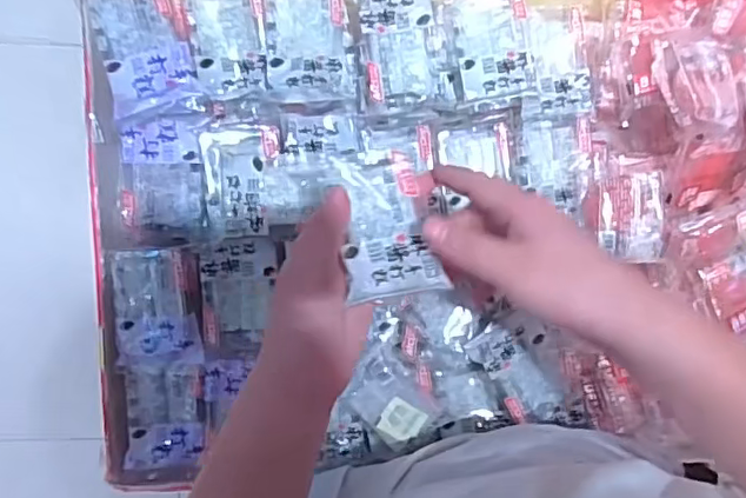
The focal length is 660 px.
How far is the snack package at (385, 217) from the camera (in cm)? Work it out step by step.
Opposite edges: (375, 150), (400, 296)
Real size ≈ 9.5 cm
Size in the image = √((400 − 375)² + (296 − 150)²) = 148 px
Depth = focal length × real size ÷ size in the image = 660 × 9.5 ÷ 148 = 42.4 cm
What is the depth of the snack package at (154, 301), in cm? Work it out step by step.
Opposite edges: (154, 249), (154, 366)
Real size ≈ 9.4 cm
Size in the image = 366 − 249 = 117 px
Depth = focal length × real size ÷ size in the image = 660 × 9.4 ÷ 117 = 53.0 cm
